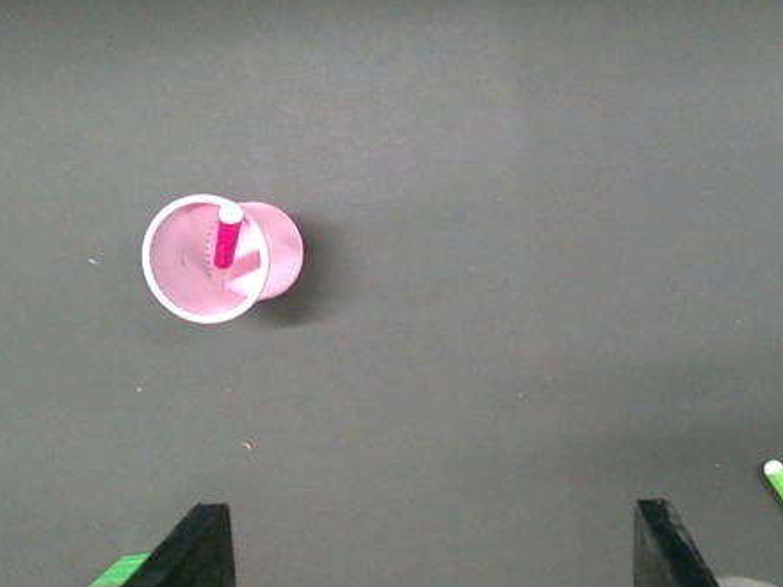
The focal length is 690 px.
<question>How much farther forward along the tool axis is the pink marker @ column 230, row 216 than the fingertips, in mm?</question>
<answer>307</answer>
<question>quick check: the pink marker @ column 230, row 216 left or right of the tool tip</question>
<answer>left</answer>
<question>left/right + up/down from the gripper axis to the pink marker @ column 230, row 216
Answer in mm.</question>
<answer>left: 158 and up: 82</answer>
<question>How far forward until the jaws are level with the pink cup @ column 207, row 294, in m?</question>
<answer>0.367</answer>
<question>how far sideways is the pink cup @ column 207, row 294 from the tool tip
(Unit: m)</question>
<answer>left: 0.199</answer>
